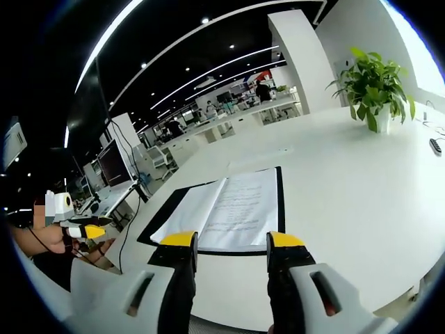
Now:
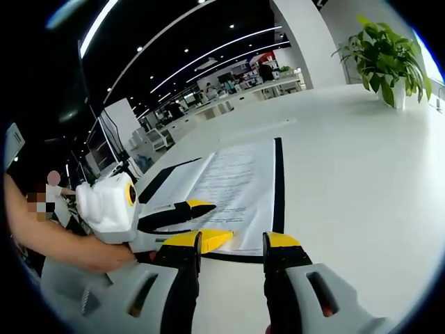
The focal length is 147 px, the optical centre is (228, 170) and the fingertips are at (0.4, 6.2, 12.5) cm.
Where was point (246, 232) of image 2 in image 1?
[260, 235]
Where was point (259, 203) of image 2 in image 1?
[268, 216]
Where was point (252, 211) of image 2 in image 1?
[263, 221]
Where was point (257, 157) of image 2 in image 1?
[263, 183]
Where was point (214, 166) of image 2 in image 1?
[228, 189]
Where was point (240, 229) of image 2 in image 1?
[255, 234]
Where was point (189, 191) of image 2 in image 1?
[210, 209]
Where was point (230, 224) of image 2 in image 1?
[247, 231]
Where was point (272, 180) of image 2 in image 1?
[276, 200]
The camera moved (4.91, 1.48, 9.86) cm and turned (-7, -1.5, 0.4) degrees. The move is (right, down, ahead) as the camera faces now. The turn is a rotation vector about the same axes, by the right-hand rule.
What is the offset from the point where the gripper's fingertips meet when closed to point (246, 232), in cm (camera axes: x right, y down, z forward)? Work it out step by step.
Match in image 1: (260, 235)
Lens distortion: too large to triangulate
Depth by eye ≈ 17.5 cm
Right of the camera ≈ 2.3 cm
Down from the camera ≈ 8.0 cm
From the fingertips = (right, down, depth) - fingertips = (2.3, 8.0, 17.5) - (0.4, 6.2, 12.5) = (1.9, 1.8, 5.0) cm
Between the fingers? no
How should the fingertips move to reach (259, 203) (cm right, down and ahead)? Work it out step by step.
Match in image 1: (268, 216)
Lens distortion: too large to triangulate
Depth by eye ≈ 20.9 cm
Right of the camera ≈ 4.6 cm
Down from the camera ≈ 4.9 cm
From the fingertips = (right, down, depth) - fingertips = (4.6, 4.9, 20.9) - (0.4, 6.2, 12.5) = (4.2, -1.3, 8.4) cm
Between the fingers? no
